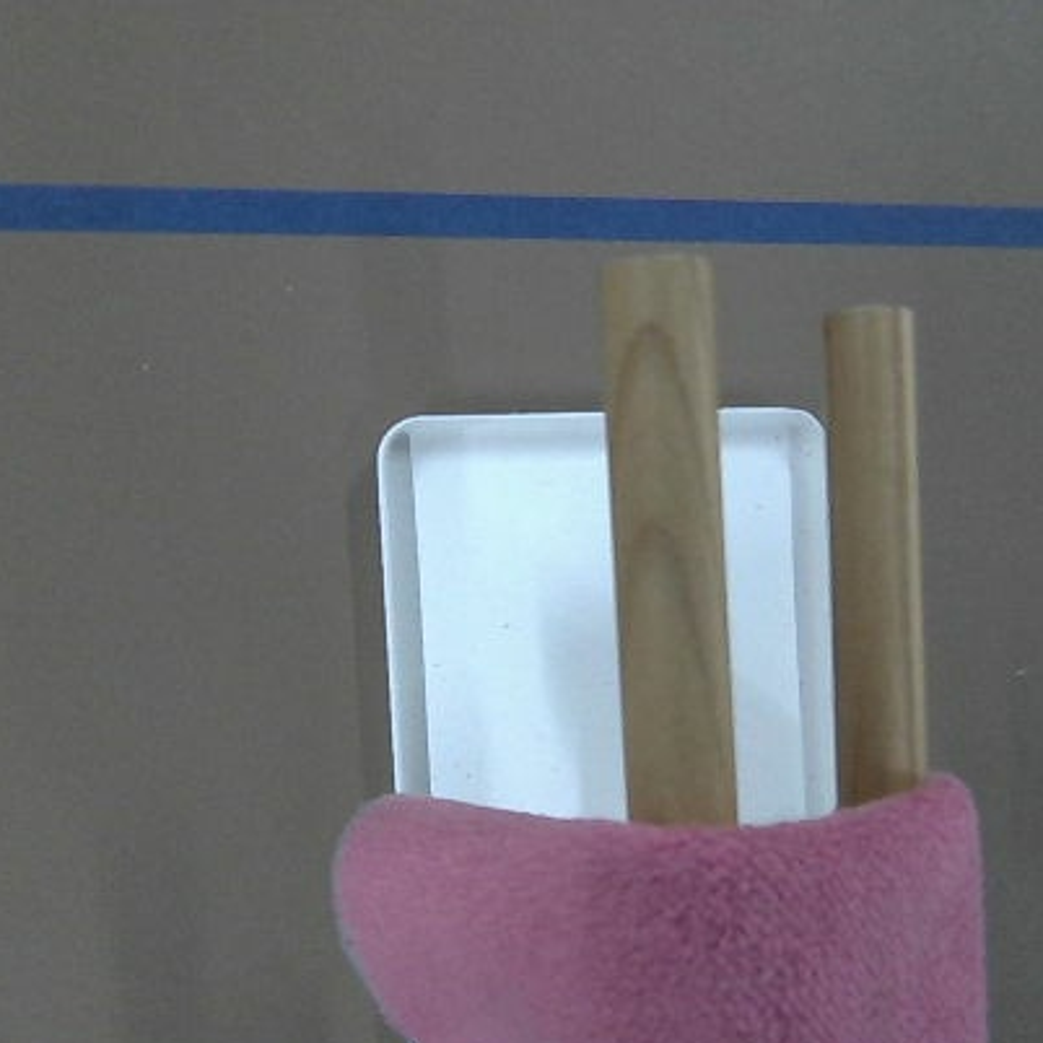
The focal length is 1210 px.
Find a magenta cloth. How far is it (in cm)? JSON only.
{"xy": [660, 1013], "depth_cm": 14.5}
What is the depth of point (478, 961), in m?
0.161
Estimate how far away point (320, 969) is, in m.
0.277
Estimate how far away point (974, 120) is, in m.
0.304
